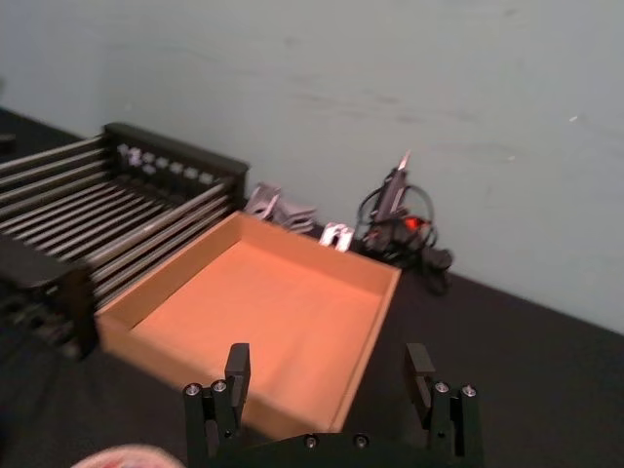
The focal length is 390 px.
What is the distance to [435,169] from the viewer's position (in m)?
0.446

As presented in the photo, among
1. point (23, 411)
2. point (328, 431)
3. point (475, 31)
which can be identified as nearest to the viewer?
point (328, 431)

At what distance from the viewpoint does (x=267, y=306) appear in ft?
1.256

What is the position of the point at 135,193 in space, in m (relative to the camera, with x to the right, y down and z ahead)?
(-0.237, -0.061, 0.506)

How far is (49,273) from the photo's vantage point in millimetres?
255

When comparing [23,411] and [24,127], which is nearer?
[23,411]

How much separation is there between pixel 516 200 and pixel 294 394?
1.032 ft

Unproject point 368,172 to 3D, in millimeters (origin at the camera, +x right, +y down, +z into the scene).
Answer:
(67, -85, 483)

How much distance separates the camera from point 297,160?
0.520 meters

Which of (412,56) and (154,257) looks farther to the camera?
(412,56)

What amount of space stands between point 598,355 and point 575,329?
0.036 metres

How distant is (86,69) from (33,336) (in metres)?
0.489

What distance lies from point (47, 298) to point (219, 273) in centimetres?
15.9

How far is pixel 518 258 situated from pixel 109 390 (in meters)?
0.435

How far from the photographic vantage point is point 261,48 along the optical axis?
476 millimetres

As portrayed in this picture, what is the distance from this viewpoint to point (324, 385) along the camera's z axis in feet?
1.034

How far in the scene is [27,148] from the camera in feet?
2.003

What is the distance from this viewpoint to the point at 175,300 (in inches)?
14.58

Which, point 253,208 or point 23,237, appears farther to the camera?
point 253,208

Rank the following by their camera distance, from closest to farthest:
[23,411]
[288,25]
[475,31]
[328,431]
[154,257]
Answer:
[328,431] < [23,411] < [154,257] < [475,31] < [288,25]

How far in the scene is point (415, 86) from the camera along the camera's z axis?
41.8cm

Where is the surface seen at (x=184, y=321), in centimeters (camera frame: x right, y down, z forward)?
(-11.9, 7.5, 35.1)

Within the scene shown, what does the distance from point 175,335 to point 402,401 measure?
0.202m
